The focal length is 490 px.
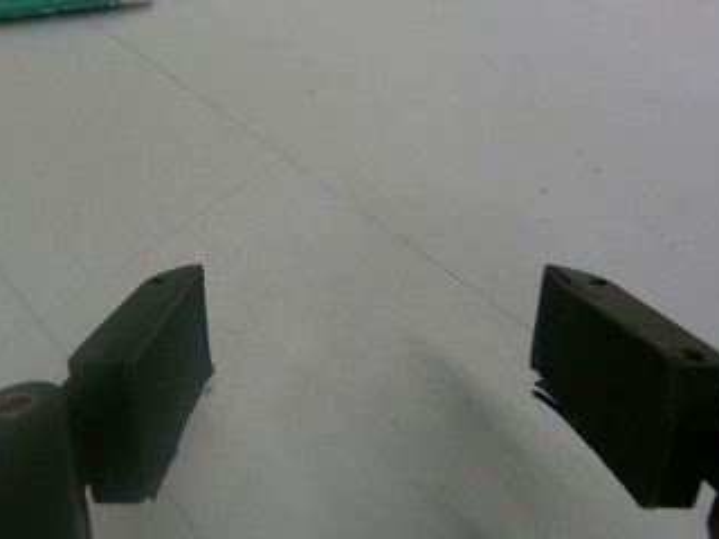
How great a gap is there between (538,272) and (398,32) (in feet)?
0.44

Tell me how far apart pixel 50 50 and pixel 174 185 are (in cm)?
10.7

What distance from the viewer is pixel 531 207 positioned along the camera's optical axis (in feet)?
0.54

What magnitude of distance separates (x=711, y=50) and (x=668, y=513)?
216 mm

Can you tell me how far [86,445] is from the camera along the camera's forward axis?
65 millimetres

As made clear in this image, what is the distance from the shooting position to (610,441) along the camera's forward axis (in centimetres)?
8.0

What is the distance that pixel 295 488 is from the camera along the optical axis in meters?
0.11

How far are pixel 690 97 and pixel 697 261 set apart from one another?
0.09m

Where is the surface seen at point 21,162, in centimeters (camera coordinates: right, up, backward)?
(-12.0, 3.8, -16.5)

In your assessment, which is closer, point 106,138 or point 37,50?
point 106,138

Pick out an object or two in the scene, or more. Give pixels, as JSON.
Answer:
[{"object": "glue stick", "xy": [32, 12]}]

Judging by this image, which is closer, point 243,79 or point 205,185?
point 205,185

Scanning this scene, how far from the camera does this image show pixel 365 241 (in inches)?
6.03

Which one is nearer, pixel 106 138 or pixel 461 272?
pixel 461 272

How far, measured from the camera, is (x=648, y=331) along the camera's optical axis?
0.07 m

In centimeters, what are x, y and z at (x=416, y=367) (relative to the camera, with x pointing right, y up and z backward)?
(1.5, -2.6, -13.0)

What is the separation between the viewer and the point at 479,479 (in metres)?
0.12

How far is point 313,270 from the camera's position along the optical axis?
145 millimetres
